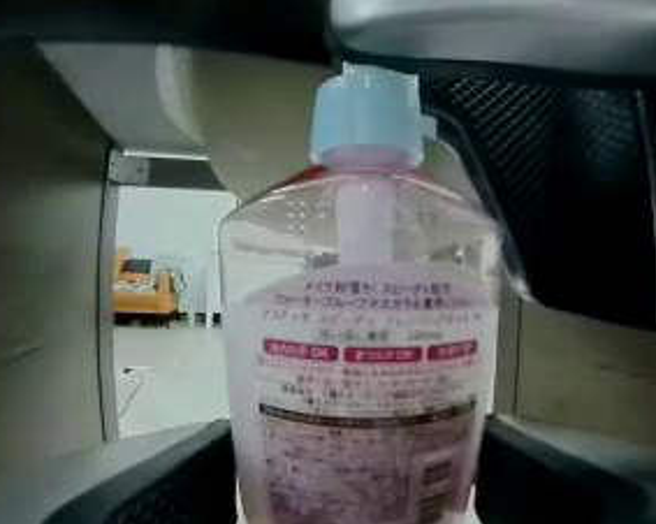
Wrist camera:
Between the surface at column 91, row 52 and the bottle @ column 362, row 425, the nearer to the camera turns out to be the bottle @ column 362, row 425.
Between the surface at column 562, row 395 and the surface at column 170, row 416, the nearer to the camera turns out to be the surface at column 562, row 395.
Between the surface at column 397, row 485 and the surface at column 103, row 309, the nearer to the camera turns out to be the surface at column 397, row 485.
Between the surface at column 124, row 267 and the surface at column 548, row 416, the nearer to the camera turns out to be the surface at column 548, row 416.
